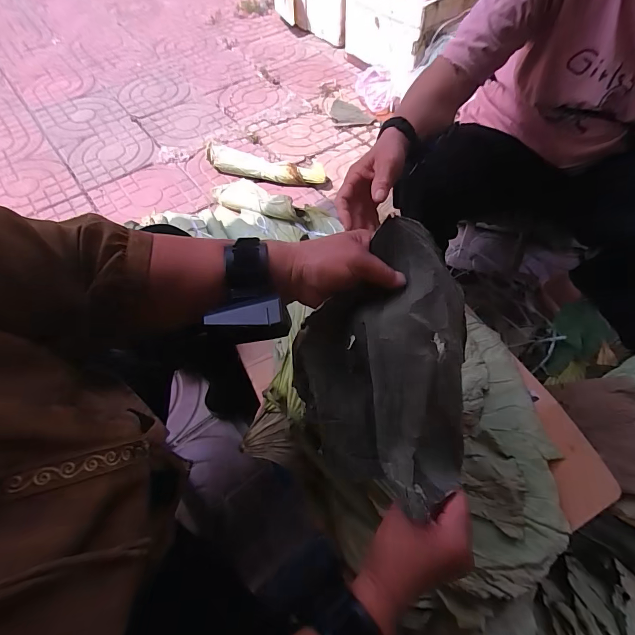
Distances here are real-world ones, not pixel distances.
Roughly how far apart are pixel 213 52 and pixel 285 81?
0.40m

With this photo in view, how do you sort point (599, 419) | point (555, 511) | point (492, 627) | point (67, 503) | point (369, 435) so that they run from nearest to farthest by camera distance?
point (67, 503) → point (369, 435) → point (492, 627) → point (555, 511) → point (599, 419)

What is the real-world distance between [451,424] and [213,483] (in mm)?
594

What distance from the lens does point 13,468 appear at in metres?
0.19

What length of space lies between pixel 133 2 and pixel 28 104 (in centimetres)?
104.4

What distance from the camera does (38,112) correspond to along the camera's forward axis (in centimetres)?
144.1

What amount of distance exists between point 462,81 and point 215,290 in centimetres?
53.7

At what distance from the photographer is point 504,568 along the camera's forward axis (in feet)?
1.40

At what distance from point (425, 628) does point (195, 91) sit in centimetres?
180.8

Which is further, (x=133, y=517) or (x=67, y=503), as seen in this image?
(x=133, y=517)

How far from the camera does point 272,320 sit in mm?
297

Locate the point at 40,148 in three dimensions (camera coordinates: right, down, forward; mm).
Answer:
(-1013, -618, 1361)

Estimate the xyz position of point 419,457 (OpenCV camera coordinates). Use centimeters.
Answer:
(8.9, 12.2, 32.4)

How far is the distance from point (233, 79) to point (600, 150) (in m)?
1.45

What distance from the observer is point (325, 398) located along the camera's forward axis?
34.1cm

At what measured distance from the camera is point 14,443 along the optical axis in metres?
0.19

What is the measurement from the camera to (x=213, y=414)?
806 millimetres

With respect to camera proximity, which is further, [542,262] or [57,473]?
[542,262]

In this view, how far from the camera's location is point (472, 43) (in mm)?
563

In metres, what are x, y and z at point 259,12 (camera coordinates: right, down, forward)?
(-0.305, -1.592, 1.941)

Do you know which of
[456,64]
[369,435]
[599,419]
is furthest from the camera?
[599,419]

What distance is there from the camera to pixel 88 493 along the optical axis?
218 millimetres
